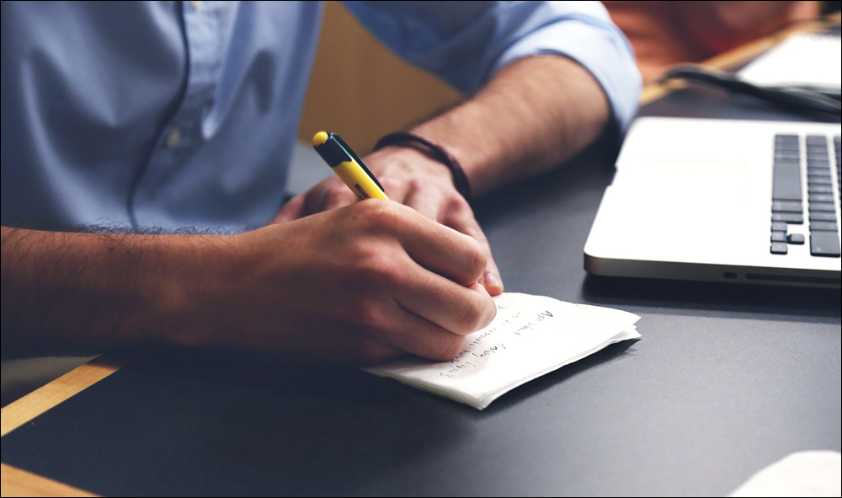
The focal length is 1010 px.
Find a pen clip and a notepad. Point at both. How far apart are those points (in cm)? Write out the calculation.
Pen clip: at (356, 159), depth ≈ 46.4 cm
Notepad: at (516, 349), depth ≈ 45.3 cm
Offset in the image plane ≈ 11.2 cm
Depth offset = 46.4 − 45.3 = 1.1 cm
Straight-line distance = √(offset in the image plane² + depth offset²) = √(11.2² + 1.1²) = 11.3 cm
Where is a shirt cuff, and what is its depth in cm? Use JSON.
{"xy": [591, 57], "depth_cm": 75.6}
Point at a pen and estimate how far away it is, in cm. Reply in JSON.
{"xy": [348, 166], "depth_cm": 46.1}
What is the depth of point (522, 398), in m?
0.427
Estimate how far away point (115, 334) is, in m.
0.455
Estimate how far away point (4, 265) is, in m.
0.461
